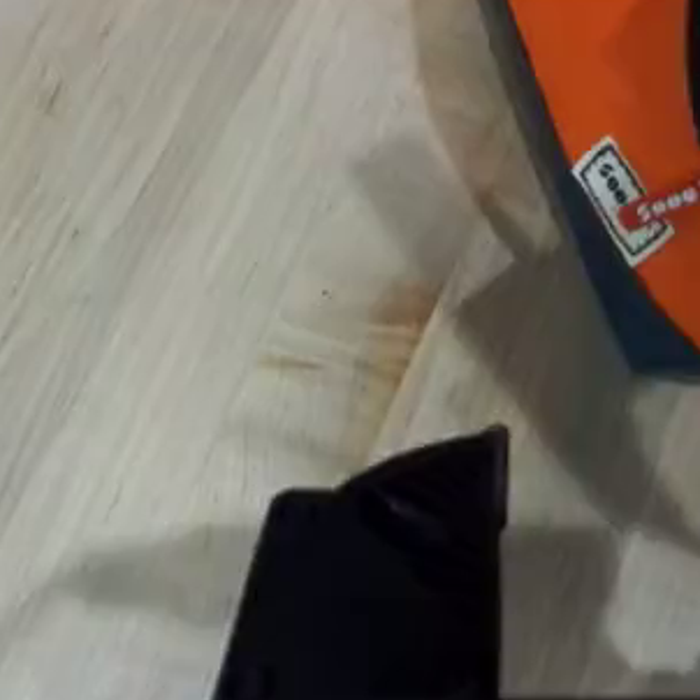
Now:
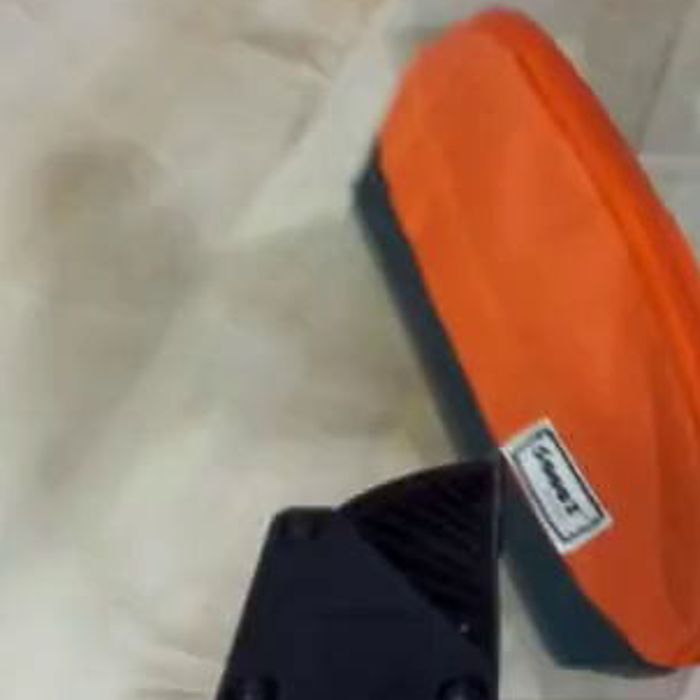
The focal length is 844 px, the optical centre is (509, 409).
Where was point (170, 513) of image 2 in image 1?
[291, 218]
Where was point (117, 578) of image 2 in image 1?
[247, 271]
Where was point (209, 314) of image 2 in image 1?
[318, 33]
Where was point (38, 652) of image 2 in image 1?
[184, 329]
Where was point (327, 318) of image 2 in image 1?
[430, 43]
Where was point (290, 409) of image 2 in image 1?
[397, 128]
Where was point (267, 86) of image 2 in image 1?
out of view
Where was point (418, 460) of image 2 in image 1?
[516, 183]
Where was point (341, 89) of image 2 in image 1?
out of view
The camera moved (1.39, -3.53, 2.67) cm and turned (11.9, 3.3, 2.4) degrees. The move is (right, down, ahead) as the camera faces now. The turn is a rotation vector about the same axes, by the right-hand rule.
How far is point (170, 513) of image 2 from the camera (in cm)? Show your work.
In image 1: (291, 218)
Lens distortion: small
With the camera's turn undone = (291, 218) rotated by (-11.9, -3.3, -2.4) degrees = (240, 405)
Disparity in y = 405 - 513 = -108 px
Pixels from centre = 405 - 409 = -4 px
Depth = (focal length × move down - pixels from centre × move ahead) / disparity = (844 × (-3.53) - (-4) × 2.67) / (-108) = (-2979.32 - (-10.68)) / (-108) = -2968.64 / (-108) = 27.5 cm
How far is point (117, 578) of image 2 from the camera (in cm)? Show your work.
In image 1: (247, 271)
Lens distortion: small
With the camera's turn undone = (247, 271) rotated by (-11.9, -3.3, -2.4) degrees = (194, 459)
Disparity in y = 459 - 578 = -119 px
Pixels from centre = 459 - 409 = 50 px
Depth = (focal length × move down - pixels from centre × move ahead) / disparity = (844 × (-3.53) - 50 × 2.67) / (-119) = (-2979.32 - 133.5) / (-119) = -3112.82 / (-119) = 26.2 cm
